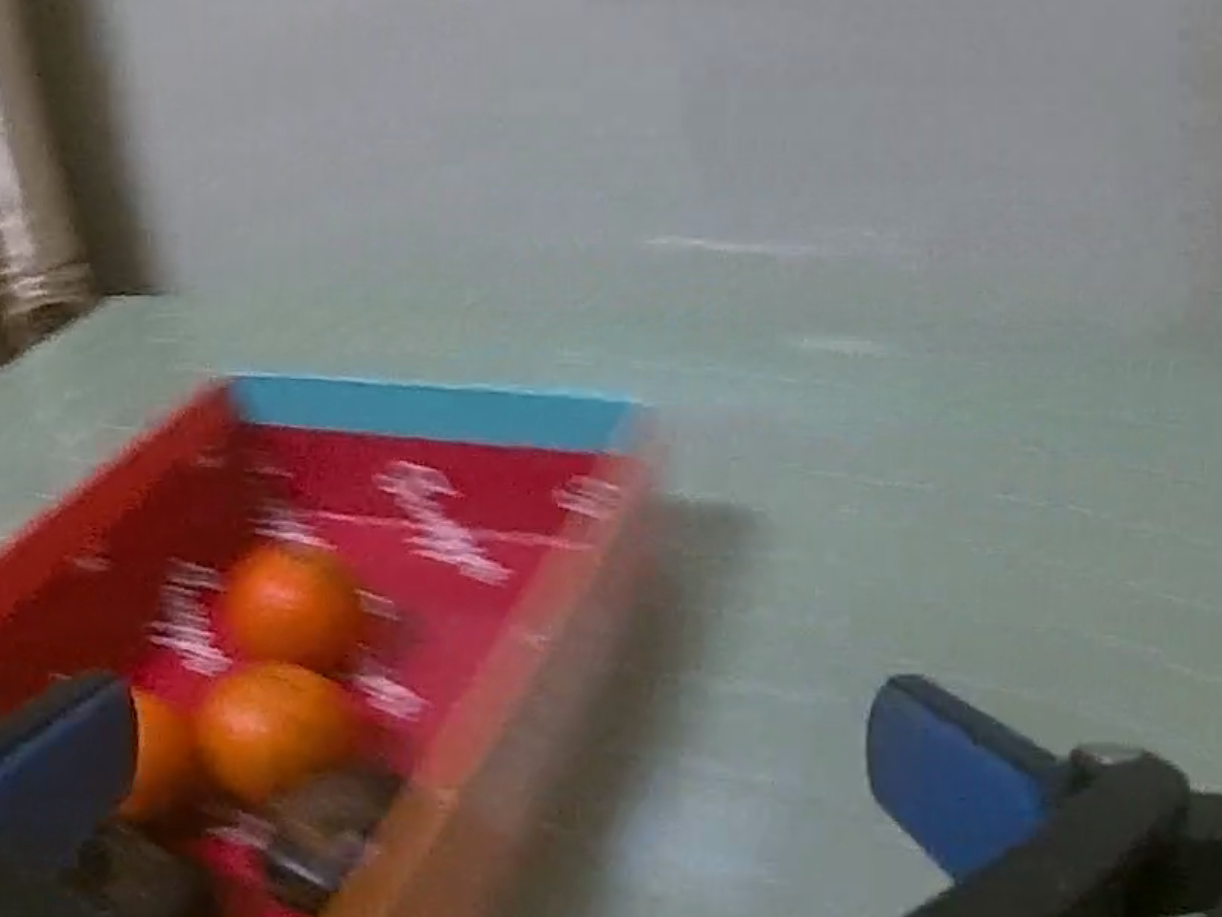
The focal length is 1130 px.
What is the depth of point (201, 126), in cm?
69.5
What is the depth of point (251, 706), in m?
0.270
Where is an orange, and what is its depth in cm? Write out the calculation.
Pixel: (292, 602)
Edges: (220, 597), (366, 617)
Span in the image = √((366 − 220)² + (617 − 597)²) = 147 px
Physical span ≈ 4.4 cm
Depth = focal length × physical span / span in the image = 1130 × 4.4 / 147 = 33.8 cm
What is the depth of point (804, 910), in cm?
23.3
